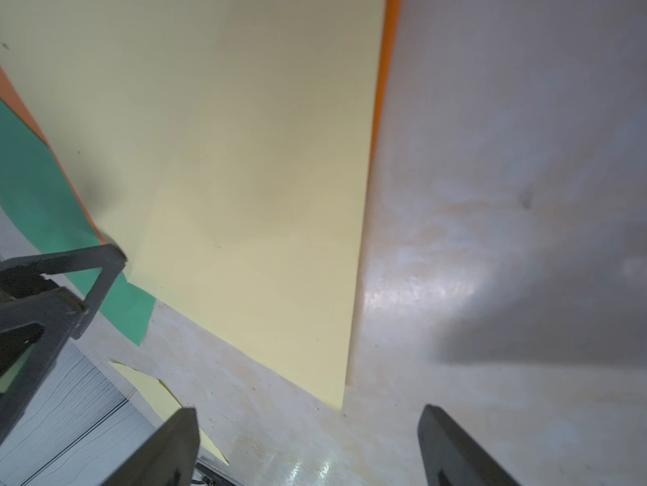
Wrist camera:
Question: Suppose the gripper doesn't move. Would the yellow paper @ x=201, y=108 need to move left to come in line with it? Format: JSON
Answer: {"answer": false}

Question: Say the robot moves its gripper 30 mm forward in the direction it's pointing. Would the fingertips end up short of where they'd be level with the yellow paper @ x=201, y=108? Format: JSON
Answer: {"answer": true}

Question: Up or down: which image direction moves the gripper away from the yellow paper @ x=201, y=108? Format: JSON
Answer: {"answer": "down"}

